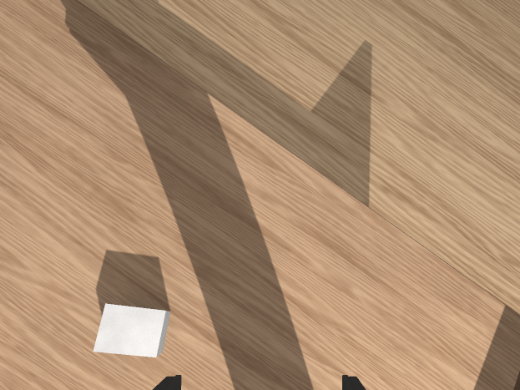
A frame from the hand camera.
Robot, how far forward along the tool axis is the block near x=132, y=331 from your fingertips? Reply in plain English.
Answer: Projected onto the approach axis, the distance from the fingertips to the block near x=132, y=331 comes to 7.0 inches.
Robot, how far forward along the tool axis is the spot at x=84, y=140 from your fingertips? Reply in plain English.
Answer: Projected onto the approach axis, the distance from the fingertips to the spot at x=84, y=140 comes to 10.7 inches.
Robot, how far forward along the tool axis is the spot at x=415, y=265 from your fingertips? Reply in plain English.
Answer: Projected onto the approach axis, the distance from the fingertips to the spot at x=415, y=265 comes to 12.5 inches.
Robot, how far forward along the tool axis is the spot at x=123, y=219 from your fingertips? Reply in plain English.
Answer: Projected onto the approach axis, the distance from the fingertips to the spot at x=123, y=219 comes to 10.1 inches.
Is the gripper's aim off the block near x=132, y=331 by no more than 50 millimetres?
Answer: no
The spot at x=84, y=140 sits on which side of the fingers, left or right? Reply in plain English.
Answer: To grasp the spot at x=84, y=140, the jaws have to slide left.
